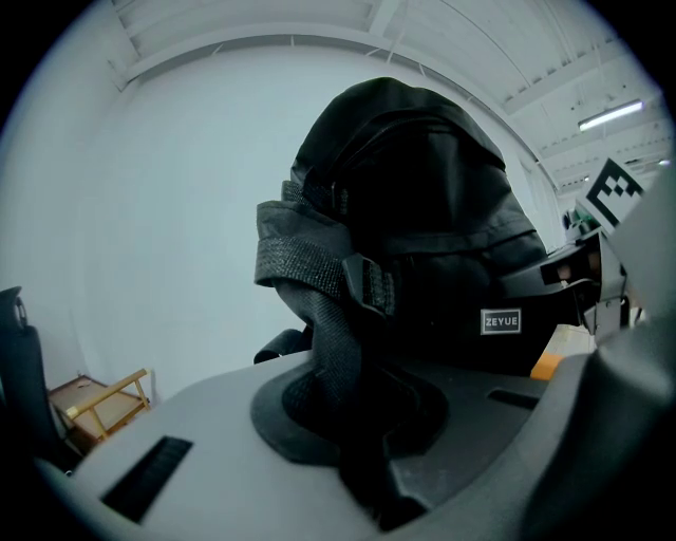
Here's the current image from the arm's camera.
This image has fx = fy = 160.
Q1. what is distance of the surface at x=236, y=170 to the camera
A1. 0.441 metres

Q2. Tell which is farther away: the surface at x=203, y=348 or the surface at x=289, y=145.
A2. the surface at x=289, y=145

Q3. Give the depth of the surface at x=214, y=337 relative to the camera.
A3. 0.423 metres

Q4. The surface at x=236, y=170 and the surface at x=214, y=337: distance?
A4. 0.570 metres

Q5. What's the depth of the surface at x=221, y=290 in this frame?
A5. 0.435 metres

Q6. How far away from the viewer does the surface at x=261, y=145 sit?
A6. 0.460 metres

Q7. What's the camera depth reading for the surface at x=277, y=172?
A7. 0.478 metres

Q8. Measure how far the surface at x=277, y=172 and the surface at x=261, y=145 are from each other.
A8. 0.142 metres

